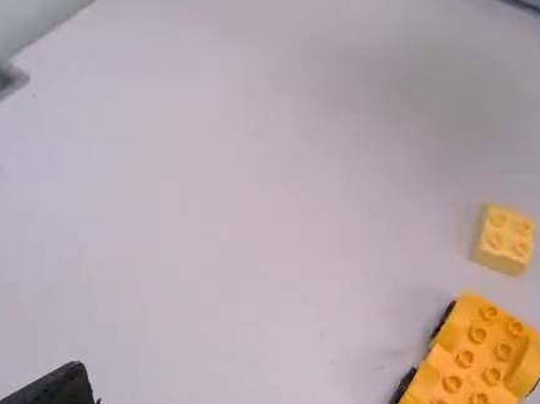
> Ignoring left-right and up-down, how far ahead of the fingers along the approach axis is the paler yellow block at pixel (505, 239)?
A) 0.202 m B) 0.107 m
A)
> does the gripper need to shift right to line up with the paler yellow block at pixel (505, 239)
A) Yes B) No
A)
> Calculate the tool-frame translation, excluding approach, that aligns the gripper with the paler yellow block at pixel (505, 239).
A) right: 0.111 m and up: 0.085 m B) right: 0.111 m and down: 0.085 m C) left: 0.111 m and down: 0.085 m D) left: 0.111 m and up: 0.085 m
B)
